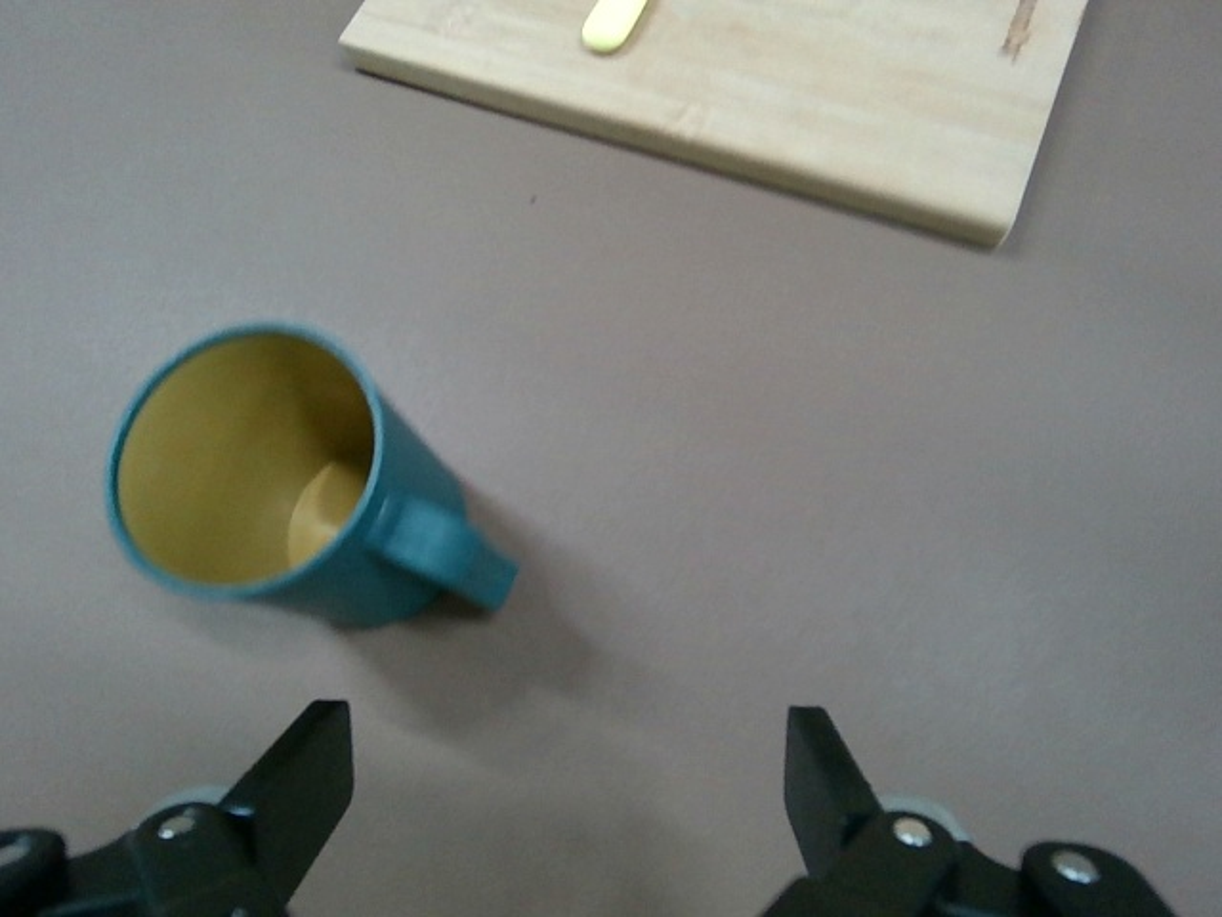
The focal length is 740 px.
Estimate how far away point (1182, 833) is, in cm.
23.8
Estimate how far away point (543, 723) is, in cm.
26.8
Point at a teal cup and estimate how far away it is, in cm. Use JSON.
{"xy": [270, 478], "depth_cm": 27.3}
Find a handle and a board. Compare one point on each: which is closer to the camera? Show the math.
Handle: at (417, 535), depth ≈ 20.8 cm
Board: at (902, 109), depth ≈ 32.1 cm
Compare the depths: 20.8 < 32.1
Answer: handle
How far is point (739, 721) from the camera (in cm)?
26.2
